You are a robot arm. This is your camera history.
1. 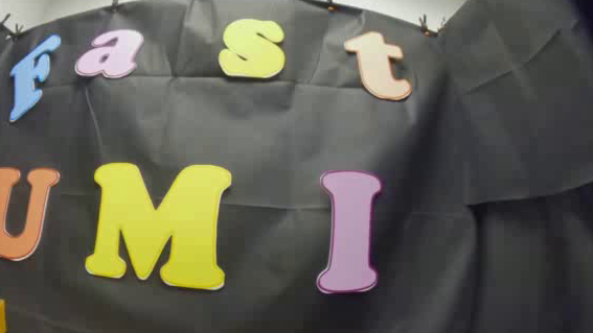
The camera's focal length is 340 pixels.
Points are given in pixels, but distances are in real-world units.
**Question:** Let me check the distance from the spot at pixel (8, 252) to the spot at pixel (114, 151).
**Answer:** 464 mm

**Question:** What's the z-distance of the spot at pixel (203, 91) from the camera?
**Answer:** 869 mm

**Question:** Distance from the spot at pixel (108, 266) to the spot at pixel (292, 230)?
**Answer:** 454 mm

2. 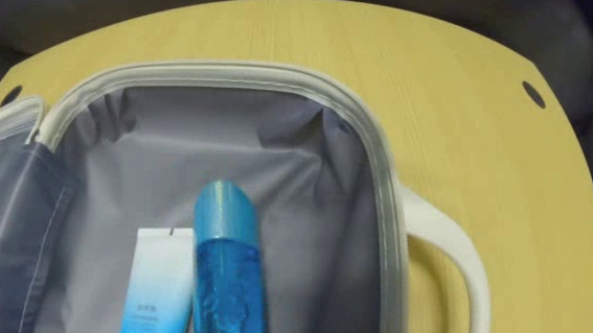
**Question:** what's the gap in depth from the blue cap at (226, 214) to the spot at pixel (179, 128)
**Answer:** 74 mm

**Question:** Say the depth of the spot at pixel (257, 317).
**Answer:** 137 mm

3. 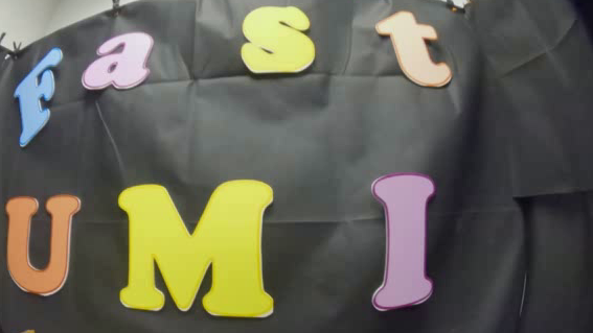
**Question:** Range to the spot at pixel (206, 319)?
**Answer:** 645 mm

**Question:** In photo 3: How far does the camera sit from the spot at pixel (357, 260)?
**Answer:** 682 mm

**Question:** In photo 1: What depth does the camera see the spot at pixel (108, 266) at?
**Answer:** 693 mm

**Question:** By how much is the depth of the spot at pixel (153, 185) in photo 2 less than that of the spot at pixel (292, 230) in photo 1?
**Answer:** 531 mm

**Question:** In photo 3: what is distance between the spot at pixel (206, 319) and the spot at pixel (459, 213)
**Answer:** 637 mm

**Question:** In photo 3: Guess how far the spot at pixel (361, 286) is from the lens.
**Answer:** 666 mm

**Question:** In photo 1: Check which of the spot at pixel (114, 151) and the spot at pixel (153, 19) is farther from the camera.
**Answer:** The spot at pixel (153, 19)

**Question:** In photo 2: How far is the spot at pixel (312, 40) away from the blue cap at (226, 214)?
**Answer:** 318 mm

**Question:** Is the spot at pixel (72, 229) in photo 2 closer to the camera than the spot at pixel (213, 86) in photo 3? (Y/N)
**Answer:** Y

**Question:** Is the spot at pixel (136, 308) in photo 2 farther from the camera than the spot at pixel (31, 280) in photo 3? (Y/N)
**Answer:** N

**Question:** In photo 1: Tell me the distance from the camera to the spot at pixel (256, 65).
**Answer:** 925 mm

